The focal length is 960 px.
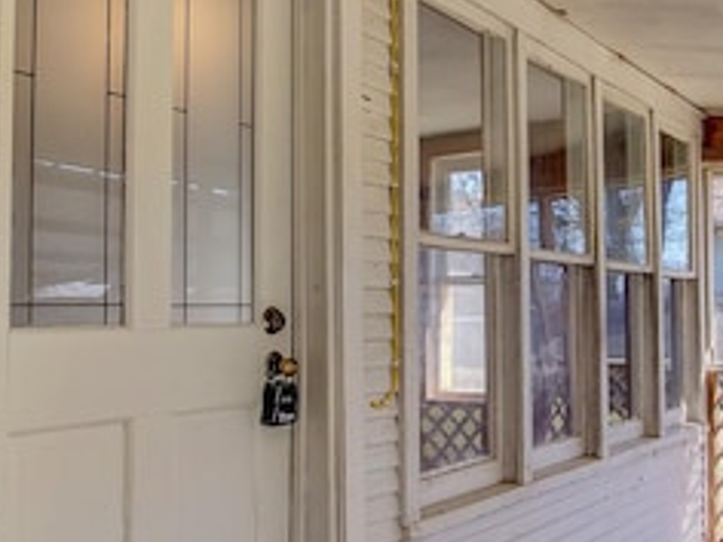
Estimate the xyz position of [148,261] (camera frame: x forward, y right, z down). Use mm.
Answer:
(1813, -373, -16)

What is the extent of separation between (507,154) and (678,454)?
1932 mm

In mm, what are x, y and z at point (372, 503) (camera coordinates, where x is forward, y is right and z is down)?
(2167, 34, 522)

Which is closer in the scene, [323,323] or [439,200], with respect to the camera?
[323,323]

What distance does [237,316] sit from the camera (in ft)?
6.56

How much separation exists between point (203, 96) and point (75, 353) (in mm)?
574

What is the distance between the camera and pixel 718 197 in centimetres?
458

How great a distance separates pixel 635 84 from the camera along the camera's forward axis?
368 cm

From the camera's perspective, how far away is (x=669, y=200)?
4.12 meters

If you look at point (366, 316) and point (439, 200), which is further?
point (439, 200)

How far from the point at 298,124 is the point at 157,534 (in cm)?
88

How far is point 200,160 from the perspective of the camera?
6.38ft

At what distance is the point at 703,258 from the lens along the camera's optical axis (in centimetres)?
442

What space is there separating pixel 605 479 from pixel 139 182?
2214 mm

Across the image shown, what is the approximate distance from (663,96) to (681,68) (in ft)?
1.17

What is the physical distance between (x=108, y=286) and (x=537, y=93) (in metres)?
1.82

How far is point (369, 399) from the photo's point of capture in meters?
2.17

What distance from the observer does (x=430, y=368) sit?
2.67m

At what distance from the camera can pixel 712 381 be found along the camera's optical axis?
451 centimetres

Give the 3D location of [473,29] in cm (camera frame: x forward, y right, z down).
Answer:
(277, 33, -70)
